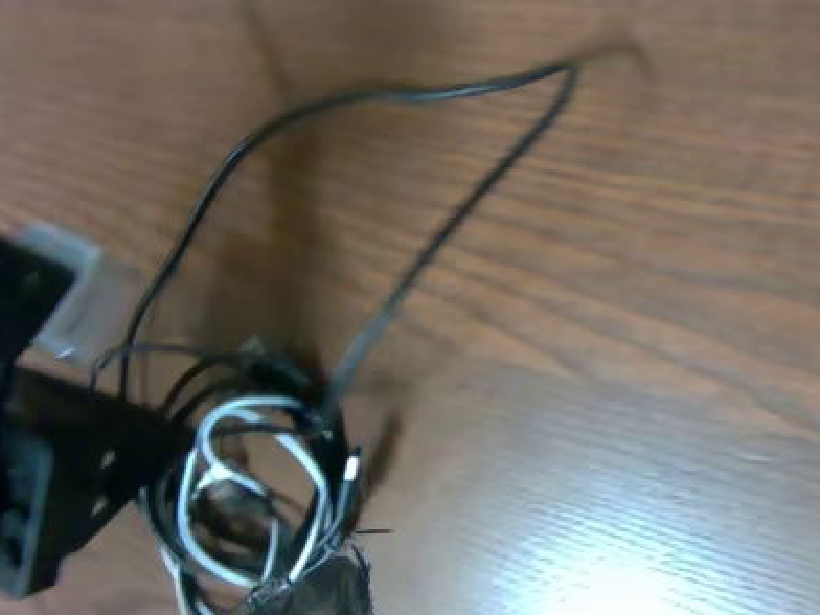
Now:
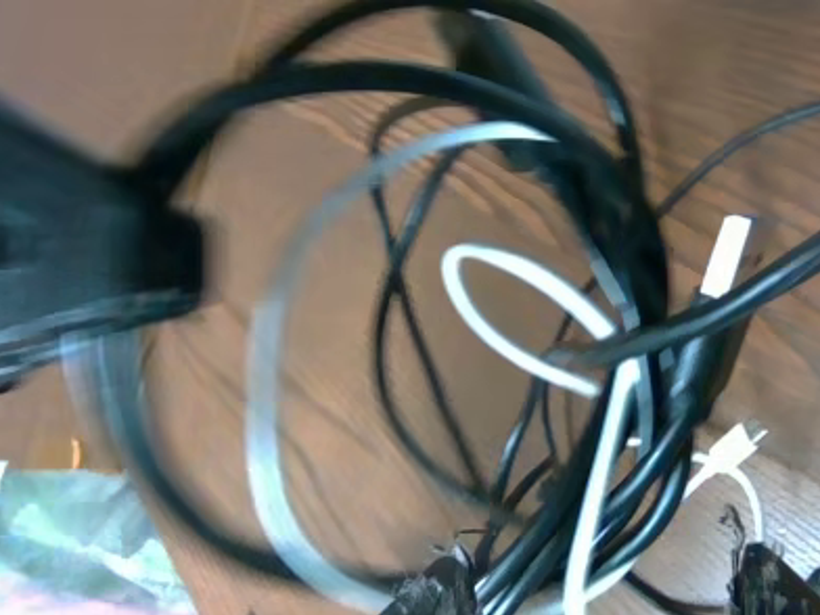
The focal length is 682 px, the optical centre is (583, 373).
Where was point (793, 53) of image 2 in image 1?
[205, 51]
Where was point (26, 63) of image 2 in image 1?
out of view
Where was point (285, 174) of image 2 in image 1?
out of view
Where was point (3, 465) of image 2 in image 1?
out of view
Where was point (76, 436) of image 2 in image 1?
out of view
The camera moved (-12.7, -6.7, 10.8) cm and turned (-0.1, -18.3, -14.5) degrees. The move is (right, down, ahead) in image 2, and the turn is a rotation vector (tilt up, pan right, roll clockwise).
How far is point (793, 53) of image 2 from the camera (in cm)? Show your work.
Match in image 1: (205, 51)
Lens distortion: small
Without the rotation = (205, 51) rotated by (0.1, 18.3, 14.5) degrees = (532, 29)
Disparity in x = 532 − 793 = -261 px
Pixels from centre = 532 − 583 = -51 px
Depth = (focal length × move right − pixels from centre × move ahead) / disparity = (682 × (-12.7) − (-51) × 10.8) / (-261) = (-8661.4 − (-550.8)) / (-261) = -8110.6 / (-261) = 31.1 cm
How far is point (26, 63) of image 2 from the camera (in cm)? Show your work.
Match in image 1: out of view, so can't triangulate
Depth ≈ 58.6 cm
